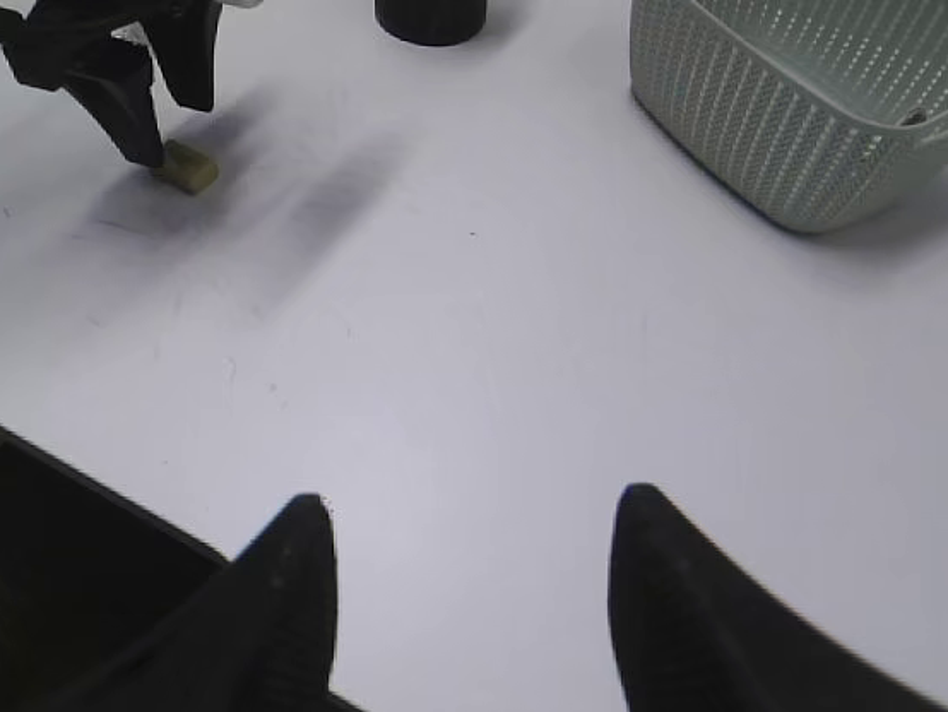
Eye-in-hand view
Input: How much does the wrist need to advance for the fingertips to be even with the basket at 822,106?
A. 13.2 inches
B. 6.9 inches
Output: A
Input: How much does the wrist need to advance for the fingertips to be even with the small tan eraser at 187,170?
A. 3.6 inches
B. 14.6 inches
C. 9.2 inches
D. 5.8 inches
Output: B
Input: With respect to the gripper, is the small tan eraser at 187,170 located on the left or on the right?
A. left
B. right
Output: A
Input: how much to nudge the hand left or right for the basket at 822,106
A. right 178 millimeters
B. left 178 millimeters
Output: A
